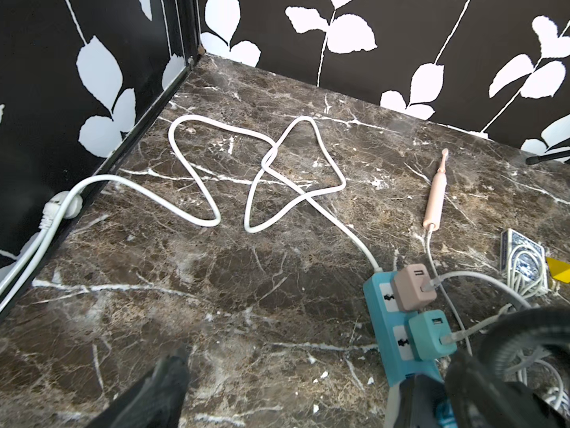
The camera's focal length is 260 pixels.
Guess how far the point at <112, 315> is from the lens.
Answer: 29.9 centimetres.
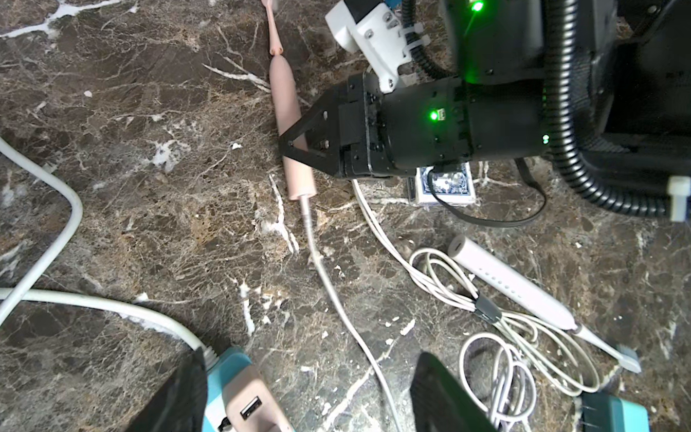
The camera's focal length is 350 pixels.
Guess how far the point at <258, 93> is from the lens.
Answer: 32.9 centimetres.
